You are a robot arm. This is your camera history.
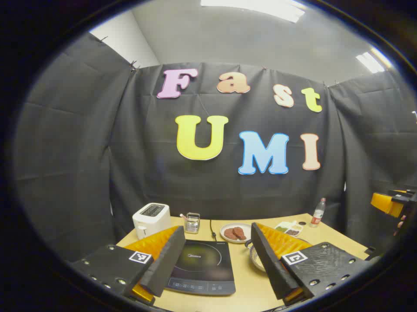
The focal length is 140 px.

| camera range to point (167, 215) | 64.9cm. |
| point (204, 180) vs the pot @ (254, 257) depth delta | 51.4cm. |
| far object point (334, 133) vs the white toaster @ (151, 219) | Point (334, 133). |
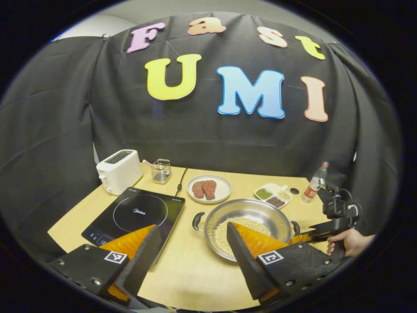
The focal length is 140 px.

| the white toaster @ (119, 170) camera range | 53.4cm. |
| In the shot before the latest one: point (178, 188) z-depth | 91.7cm. |
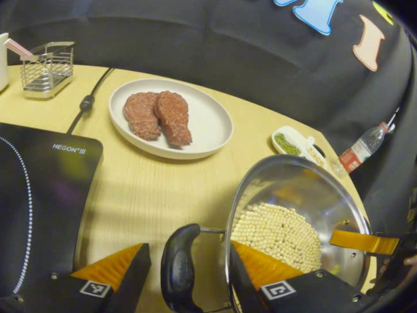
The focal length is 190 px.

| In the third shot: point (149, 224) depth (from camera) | 18.0cm. |
